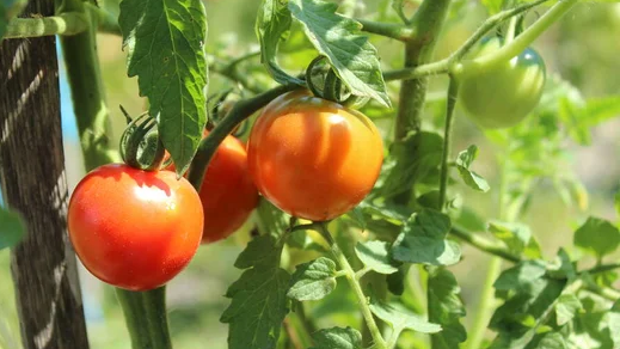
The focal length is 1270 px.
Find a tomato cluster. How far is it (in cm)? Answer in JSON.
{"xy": [183, 219], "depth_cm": 56.8}
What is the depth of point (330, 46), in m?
0.538
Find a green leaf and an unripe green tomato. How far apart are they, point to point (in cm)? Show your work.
Green leaf: pixel (170, 46), depth ≈ 53.9 cm
Unripe green tomato: pixel (503, 89), depth ≈ 65.2 cm
Offset in the image plane ≈ 16.3 cm
Depth offset = 65.2 − 53.9 = 11.3 cm
Straight-line distance = √(offset in the image plane² + depth offset²) = √(16.3² + 11.3²) = 19.8 cm
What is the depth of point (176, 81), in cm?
53.6
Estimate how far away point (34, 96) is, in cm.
60.1
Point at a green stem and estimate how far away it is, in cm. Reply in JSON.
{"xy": [447, 140], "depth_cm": 62.1}
